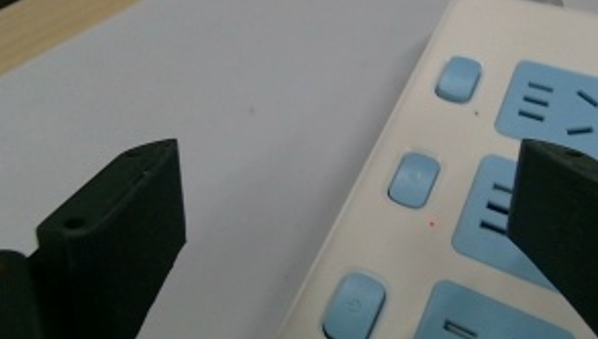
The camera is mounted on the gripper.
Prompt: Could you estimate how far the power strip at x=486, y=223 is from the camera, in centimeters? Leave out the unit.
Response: 12.1

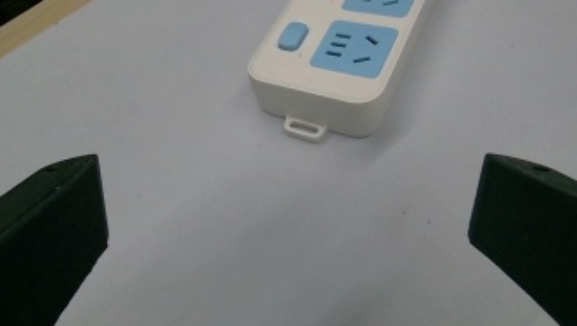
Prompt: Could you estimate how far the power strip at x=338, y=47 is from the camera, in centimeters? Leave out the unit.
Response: 19.0

